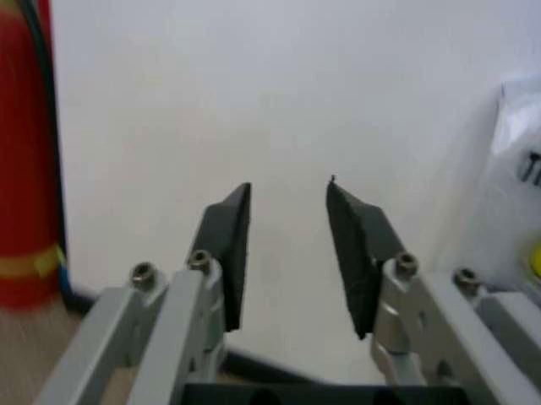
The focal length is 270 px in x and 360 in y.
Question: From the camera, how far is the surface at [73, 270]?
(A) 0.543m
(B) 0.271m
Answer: A

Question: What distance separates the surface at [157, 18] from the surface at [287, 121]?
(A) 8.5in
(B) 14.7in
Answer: A

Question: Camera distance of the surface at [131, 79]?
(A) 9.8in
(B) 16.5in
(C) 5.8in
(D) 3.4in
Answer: B

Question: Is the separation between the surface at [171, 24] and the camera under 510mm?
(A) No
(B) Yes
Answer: B

